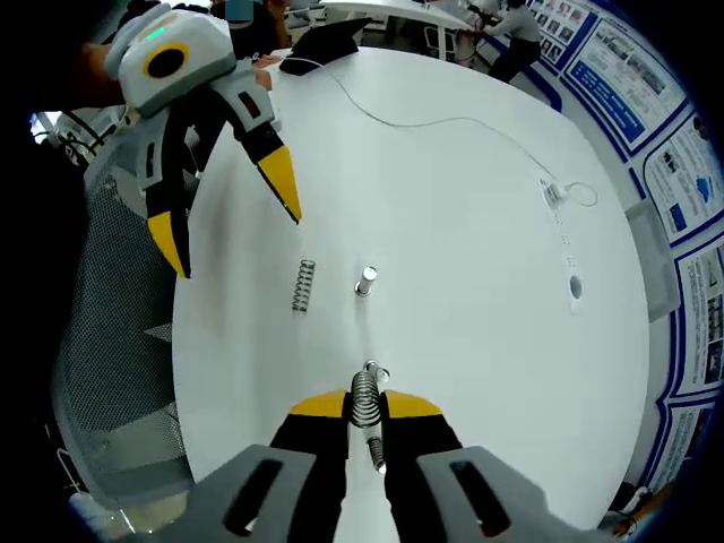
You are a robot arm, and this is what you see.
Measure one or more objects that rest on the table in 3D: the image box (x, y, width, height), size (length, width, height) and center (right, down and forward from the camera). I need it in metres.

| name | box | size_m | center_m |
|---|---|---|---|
| silver metal cylinder | [354, 266, 24, 30] | [0.014, 0.012, 0.059] | [0.003, 0.012, 0.220] |

